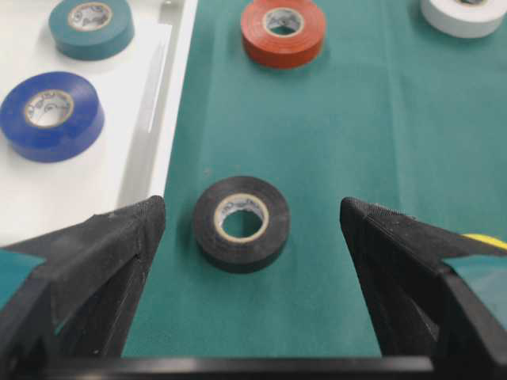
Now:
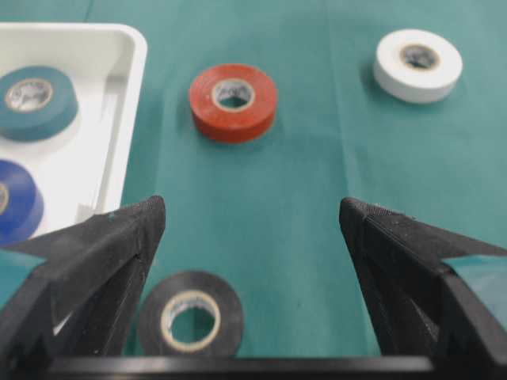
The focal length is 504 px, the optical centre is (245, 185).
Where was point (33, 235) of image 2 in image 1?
[95, 142]
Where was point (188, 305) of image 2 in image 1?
[237, 208]
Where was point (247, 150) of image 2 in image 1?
[295, 75]
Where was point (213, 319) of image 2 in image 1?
[261, 220]
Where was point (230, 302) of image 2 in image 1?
[278, 205]
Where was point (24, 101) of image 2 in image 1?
[84, 23]
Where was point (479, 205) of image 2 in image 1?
out of view
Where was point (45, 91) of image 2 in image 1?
[104, 14]
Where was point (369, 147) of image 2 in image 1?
[413, 76]
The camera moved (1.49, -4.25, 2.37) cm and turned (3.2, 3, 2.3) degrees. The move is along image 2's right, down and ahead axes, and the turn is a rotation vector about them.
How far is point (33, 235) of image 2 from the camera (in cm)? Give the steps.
Match in image 1: (95, 142)
Lens distortion: small
Corrected for the turn = (95, 142) rotated by (-3.2, -3, -2.3) degrees = (65, 176)
Disparity in y = 176 - 235 = -59 px
Pixels from centre = 176 - 185 = -9 px
Depth = (focal length × move down - pixels from centre × move ahead) / disparity = (504 × (-4.25) - (-9) × 2.37) / (-59) = (-2142 - (-21.33)) / (-59) = -2120.67 / (-59) = 35.9 cm
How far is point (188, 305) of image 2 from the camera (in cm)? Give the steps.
Match in image 1: (237, 208)
Lens distortion: small
Corrected for the turn = (237, 208) rotated by (-3.2, -3, -2.3) degrees = (212, 237)
Disparity in y = 237 - 305 = -68 px
Pixels from centre = 237 - 185 = 52 px
Depth = (focal length × move down - pixels from centre × move ahead) / disparity = (504 × (-4.25) - 52 × 2.37) / (-68) = (-2142 - 123.24) / (-68) = -2265.24 / (-68) = 33.3 cm
